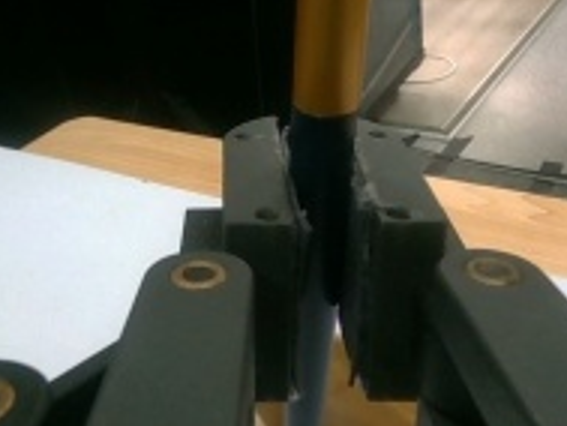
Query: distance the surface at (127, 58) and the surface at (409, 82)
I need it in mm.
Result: 1058 mm
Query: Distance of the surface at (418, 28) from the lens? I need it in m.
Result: 2.157 m
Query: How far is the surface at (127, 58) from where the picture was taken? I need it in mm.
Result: 1484 mm
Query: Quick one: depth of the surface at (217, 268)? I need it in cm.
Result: 7.6 cm
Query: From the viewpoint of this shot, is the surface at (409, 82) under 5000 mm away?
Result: yep
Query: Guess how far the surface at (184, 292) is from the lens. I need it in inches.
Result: 2.8 in
